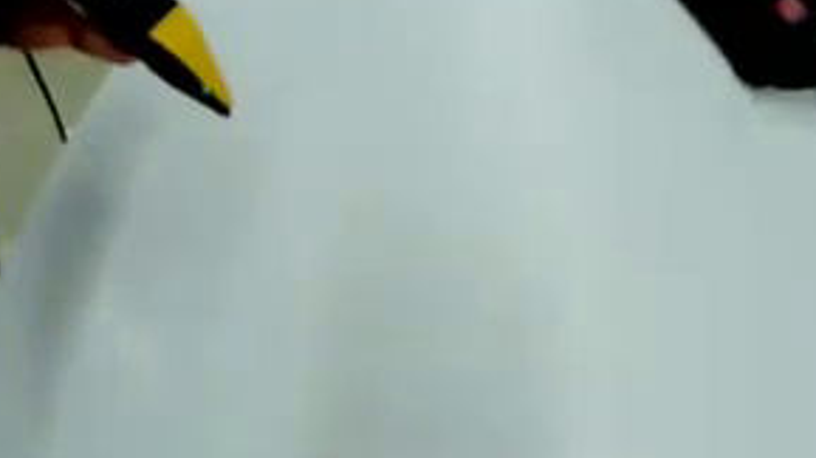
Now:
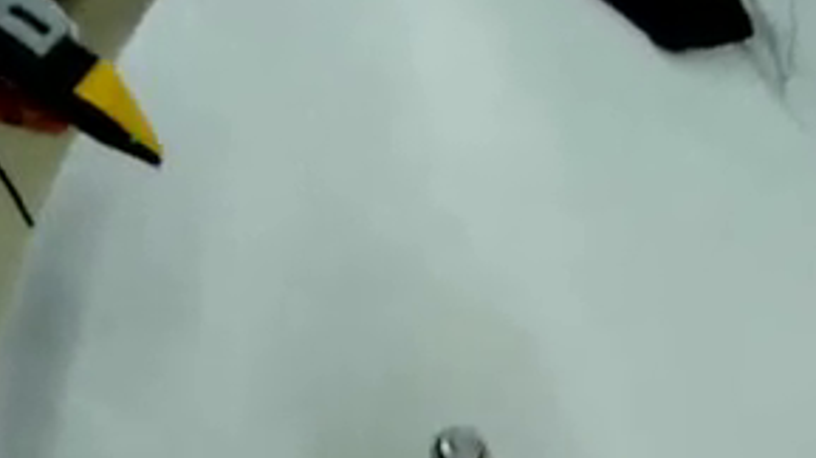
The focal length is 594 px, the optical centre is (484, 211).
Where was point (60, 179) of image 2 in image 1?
[101, 96]
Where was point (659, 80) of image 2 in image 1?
[730, 115]
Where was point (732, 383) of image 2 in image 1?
[743, 450]
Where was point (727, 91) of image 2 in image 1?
[796, 141]
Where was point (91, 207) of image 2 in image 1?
[133, 135]
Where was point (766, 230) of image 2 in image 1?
[807, 299]
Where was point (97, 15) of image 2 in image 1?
out of view
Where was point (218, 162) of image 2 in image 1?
[271, 114]
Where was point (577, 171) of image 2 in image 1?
[635, 198]
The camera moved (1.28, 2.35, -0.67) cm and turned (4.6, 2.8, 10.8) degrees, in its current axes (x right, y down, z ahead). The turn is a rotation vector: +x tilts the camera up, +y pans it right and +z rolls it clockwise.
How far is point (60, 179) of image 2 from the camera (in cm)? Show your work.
In image 1: (101, 96)
Lens distortion: too large to triangulate
Estimated depth ~ 32.5 cm
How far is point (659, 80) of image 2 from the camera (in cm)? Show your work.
In image 1: (730, 115)
Lens distortion: too large to triangulate
Estimated depth ~ 33.0 cm
